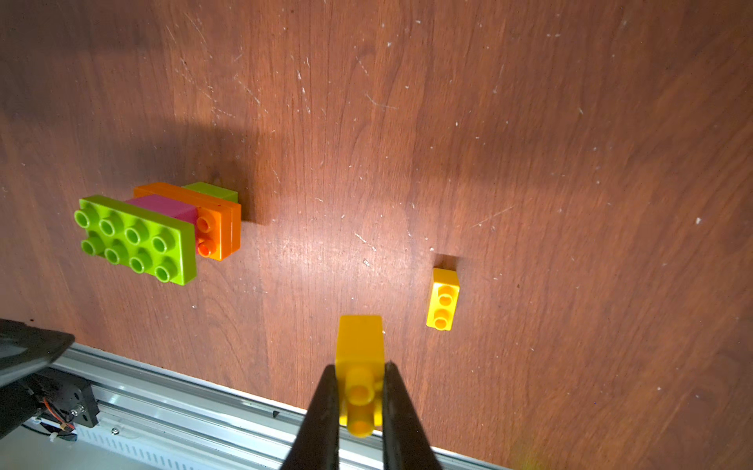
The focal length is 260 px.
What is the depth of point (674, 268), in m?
0.146
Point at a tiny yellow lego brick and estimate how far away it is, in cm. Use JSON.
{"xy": [359, 358], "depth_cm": 9.9}
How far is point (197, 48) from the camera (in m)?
0.167
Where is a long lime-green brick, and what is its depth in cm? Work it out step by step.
Pixel: (131, 214)
Edge pixels: (131, 256), (147, 209)
Size in the image = √((147 − 131)² + (256 − 209)²) = 50 px
True size ≈ 2.6 cm
Distance = focal length × true size / size in the image = 260 × 2.6 / 50 = 13.5 cm
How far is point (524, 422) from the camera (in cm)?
20.3
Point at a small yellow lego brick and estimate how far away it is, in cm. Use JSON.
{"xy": [445, 286], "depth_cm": 16.0}
